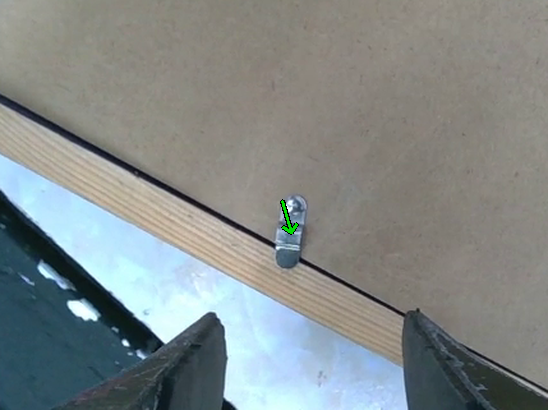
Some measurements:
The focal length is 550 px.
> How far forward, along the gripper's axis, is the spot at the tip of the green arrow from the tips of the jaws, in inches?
1.3
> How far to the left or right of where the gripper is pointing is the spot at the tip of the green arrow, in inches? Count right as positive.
-0.3
